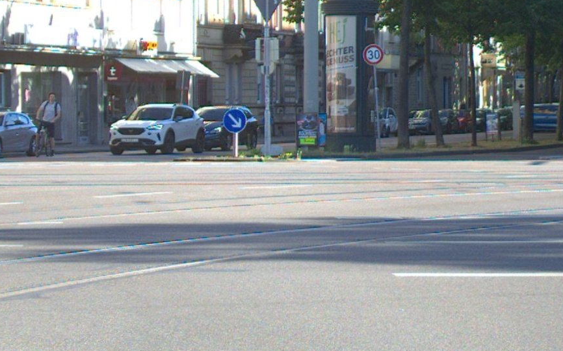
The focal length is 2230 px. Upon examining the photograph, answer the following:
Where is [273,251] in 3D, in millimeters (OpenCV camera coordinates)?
(-68, 642, 19003)

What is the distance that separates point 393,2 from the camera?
64937mm

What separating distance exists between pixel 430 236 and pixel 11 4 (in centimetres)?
5786

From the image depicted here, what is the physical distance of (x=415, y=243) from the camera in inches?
782

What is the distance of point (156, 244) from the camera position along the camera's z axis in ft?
65.1

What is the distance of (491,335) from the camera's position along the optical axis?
1313cm

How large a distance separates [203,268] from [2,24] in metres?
60.3

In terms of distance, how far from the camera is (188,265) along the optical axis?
1759 centimetres

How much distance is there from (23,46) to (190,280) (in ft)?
200

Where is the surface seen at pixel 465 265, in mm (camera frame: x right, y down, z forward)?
(1491, 722, 18037)

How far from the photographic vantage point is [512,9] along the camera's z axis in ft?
260

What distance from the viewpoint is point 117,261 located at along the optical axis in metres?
18.1

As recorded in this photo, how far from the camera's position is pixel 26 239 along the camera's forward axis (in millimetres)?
20281

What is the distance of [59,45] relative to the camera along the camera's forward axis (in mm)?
78991

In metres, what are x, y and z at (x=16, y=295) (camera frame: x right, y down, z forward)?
(-1.81, 0.82, 15.28)

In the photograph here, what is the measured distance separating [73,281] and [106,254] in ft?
9.28

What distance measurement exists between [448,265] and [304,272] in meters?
1.37
